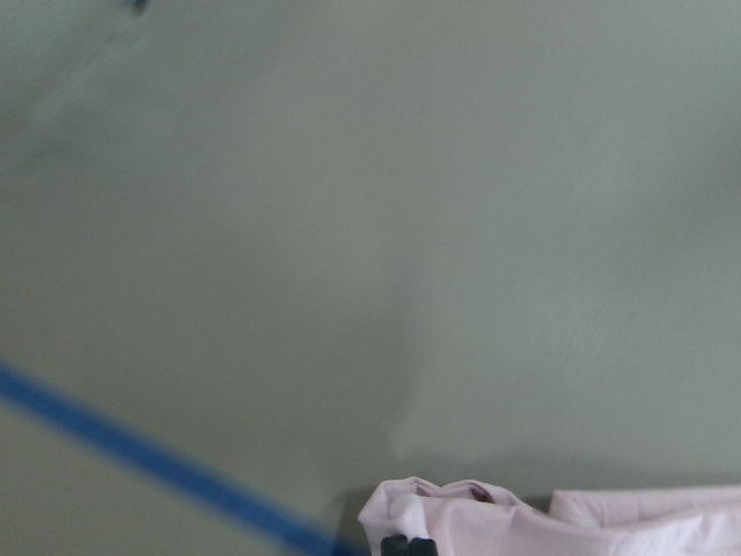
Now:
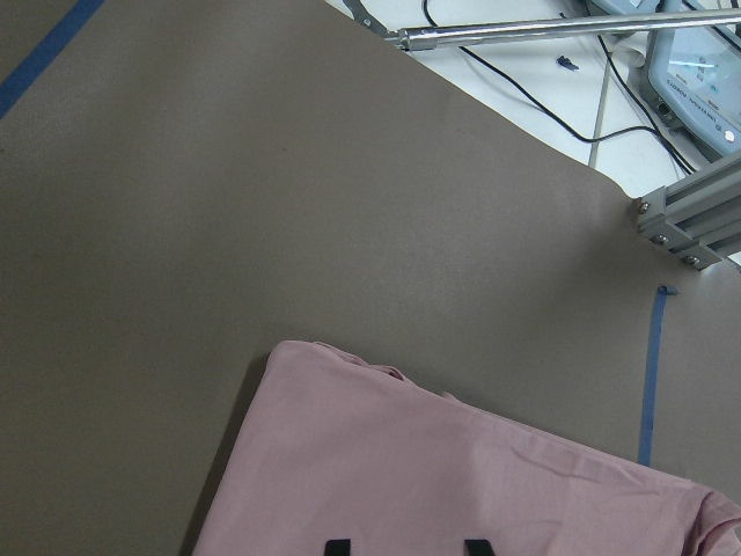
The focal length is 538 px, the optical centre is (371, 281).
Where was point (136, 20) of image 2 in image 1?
out of view
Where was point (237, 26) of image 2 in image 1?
out of view
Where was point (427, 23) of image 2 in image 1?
out of view
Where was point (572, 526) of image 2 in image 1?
out of view
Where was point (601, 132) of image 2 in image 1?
out of view
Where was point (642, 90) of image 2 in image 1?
out of view
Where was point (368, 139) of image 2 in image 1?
out of view
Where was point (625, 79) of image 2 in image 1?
out of view
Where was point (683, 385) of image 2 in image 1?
out of view
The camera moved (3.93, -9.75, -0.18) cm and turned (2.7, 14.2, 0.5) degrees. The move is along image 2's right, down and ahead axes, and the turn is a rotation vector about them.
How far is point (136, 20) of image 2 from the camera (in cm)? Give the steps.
In image 1: out of view, so can't triangulate
Estimated depth ≈ 28.5 cm
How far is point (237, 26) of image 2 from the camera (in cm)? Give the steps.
In image 1: out of view, so can't triangulate
Estimated depth ≈ 31.1 cm
